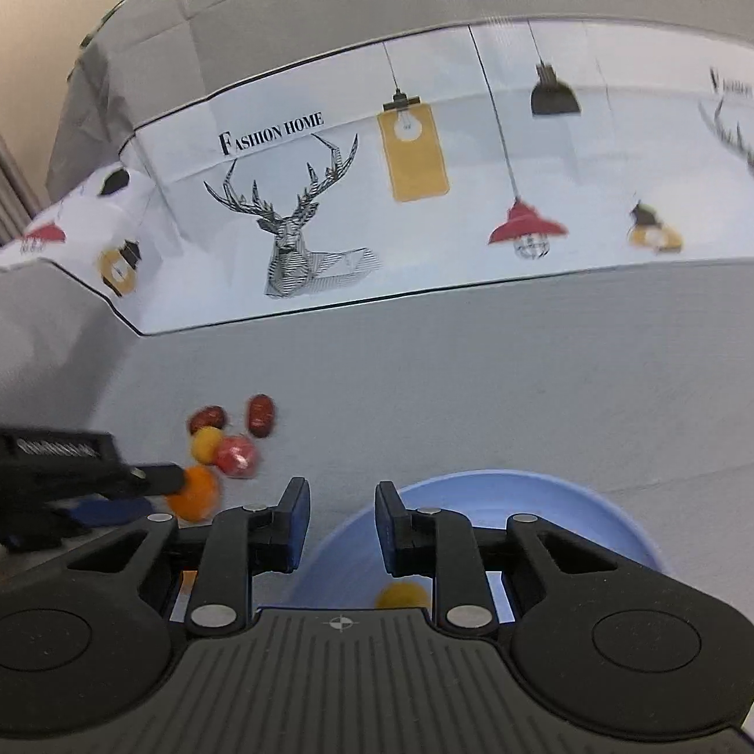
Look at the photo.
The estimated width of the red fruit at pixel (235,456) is 3 centimetres.
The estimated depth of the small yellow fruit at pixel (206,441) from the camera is 31 centimetres.
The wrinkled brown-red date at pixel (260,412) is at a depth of 32 centimetres.
